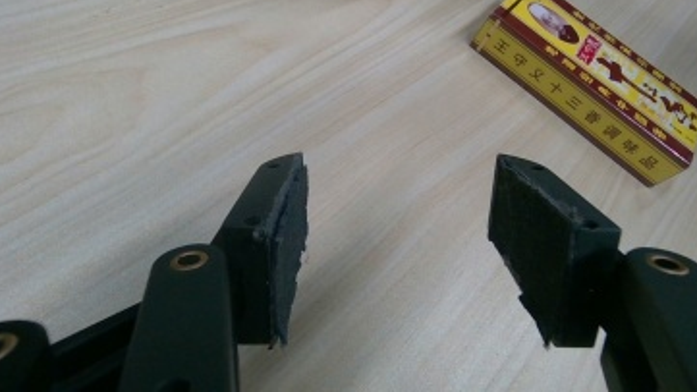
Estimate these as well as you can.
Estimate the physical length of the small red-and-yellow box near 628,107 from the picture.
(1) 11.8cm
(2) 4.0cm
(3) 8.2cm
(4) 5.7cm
(1)
